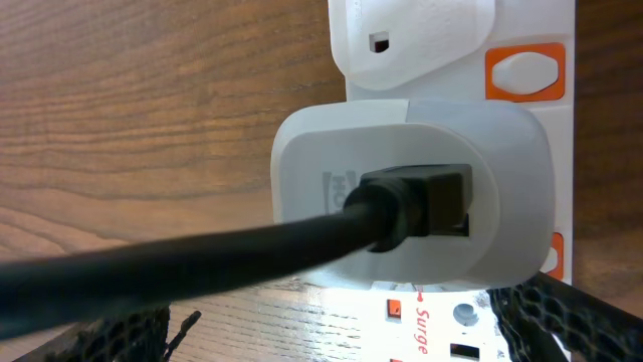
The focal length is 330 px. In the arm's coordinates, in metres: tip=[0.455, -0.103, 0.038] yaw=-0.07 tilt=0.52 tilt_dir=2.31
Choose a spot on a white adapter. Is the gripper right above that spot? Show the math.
White adapter: at (343, 140)
Where the gripper would land: (363, 251)
Gap right in the picture ≈ 0.011 m, after correcting for the viewing angle (in raw pixels, the point is left of the landing spot)
Gap up in the picture ≈ 0.045 m
Picture right, in the arm's axes = (cos(yaw), sin(yaw)) = (cos(-0.07), sin(-0.07)) = (0.998, -0.070)
Picture up, in the arm's axes = (-sin(yaw), cos(yaw)) = (0.070, 0.998)
Move = gap right × picture right + gap up × picture up = 0.011 × (0.998, -0.070) + 0.045 × (0.070, 0.998) = (0.014, 0.044) m
Target = tip + move = (0.455, -0.103) + (0.014, 0.044) = (0.469, -0.059) m
Length of the move = √(0.014² + 0.044²) = 0.046 m
Lined up (within 0.02 m)? 0.046 ≥ 0.02, so no
